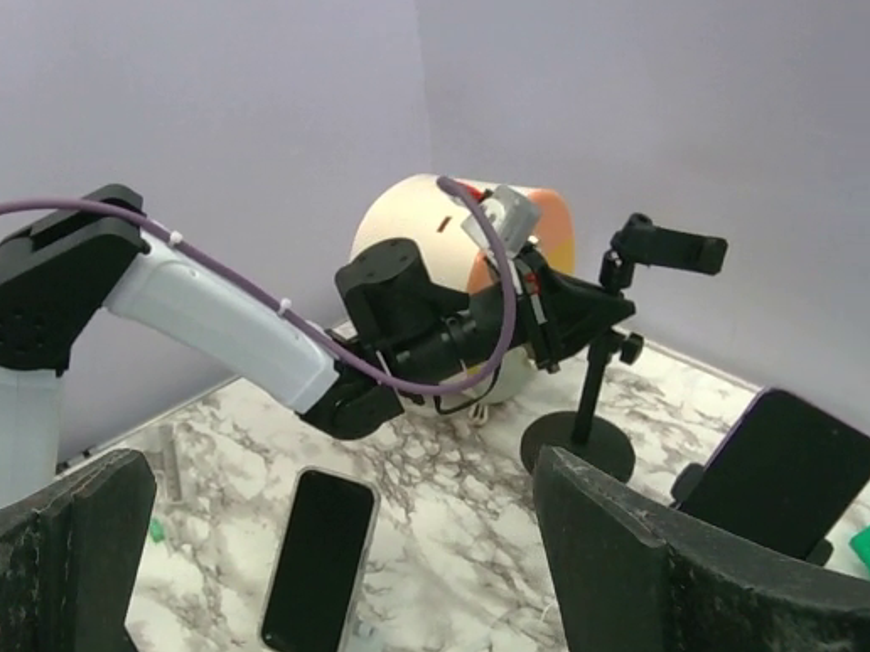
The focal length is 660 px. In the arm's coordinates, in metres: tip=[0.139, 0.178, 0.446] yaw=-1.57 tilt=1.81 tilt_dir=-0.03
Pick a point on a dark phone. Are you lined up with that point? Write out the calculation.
Dark phone: pixel (791, 465)
Going straight down, the gripper lands: below the image
Offset right in the image ≈ 0.226 m
Offset up in the image ≈ 0.162 m
Image right, in the arm's axes = (cos(yaw), sin(yaw)) = (cos(-1.57), sin(-1.57)) = (0.001, -1.000)
Image up, in the arm's axes = (-sin(yaw), cos(yaw)) = (1.000, 0.001)
Move = offset right × image right + offset up × image up = 0.226 × (0.001, -1.000) + 0.162 × (1.000, 0.001) = (0.162, -0.226) m
New position = tip + move = (0.139, 0.178) + (0.162, -0.226) = (0.301, -0.048) m
Distance to move = √(0.162² + (-0.226)²) = 0.278 m
Lined up (within 0.02 m)? 0.278 ≥ 0.02, so no
